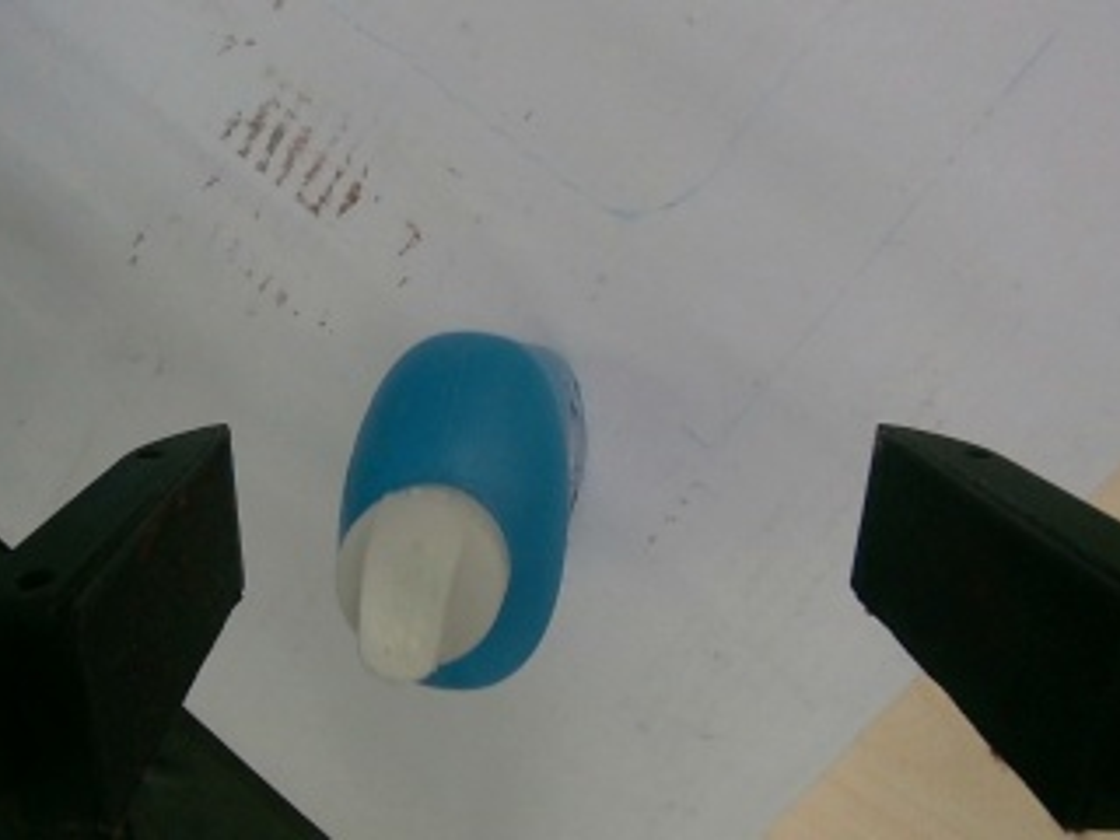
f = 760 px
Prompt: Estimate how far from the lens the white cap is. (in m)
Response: 0.143 m

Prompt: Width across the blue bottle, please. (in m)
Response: 0.050 m

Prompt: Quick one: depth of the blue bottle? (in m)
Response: 0.159 m

